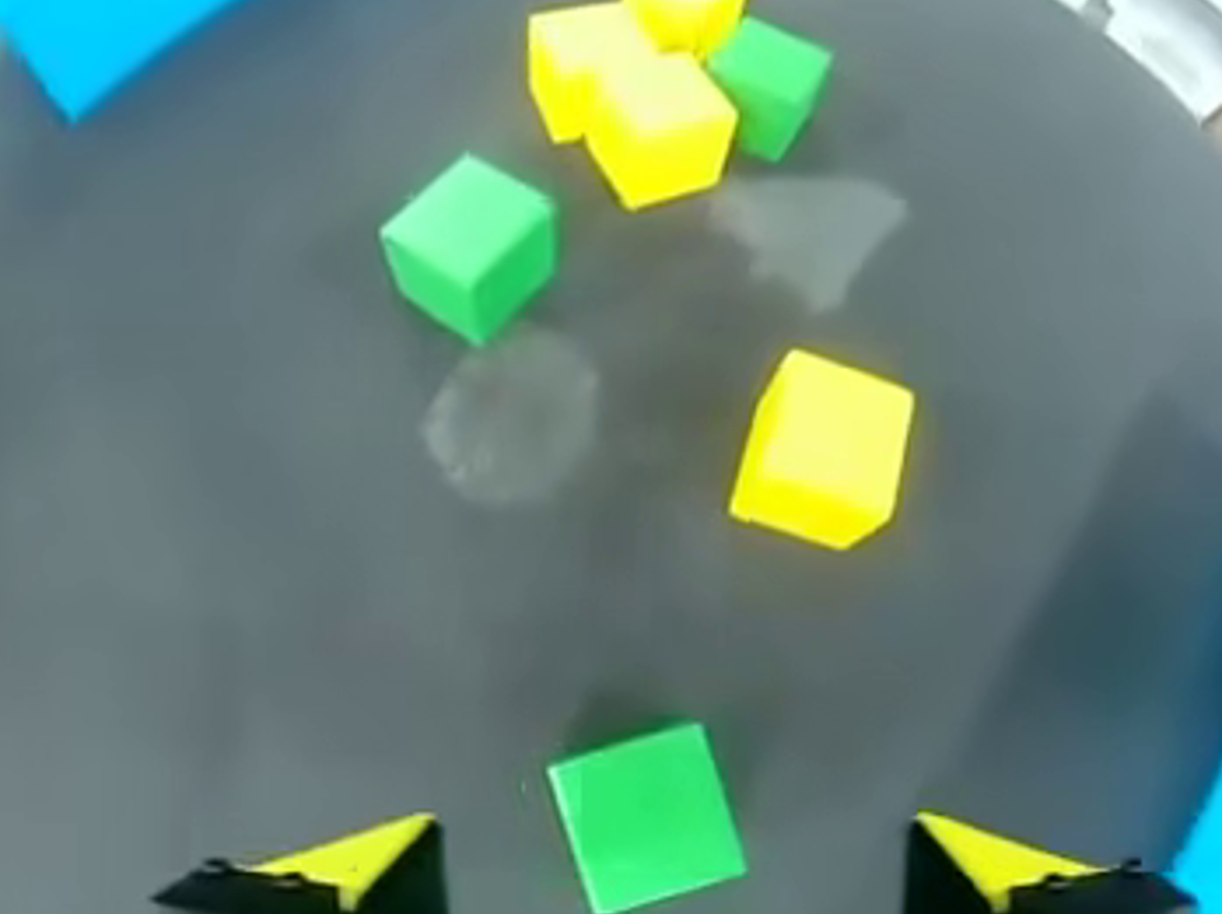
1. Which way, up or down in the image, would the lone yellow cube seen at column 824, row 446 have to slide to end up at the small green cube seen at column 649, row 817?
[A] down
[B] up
A
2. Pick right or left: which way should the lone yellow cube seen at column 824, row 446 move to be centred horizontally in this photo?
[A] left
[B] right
A
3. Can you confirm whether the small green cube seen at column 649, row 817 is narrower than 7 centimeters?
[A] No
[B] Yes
B
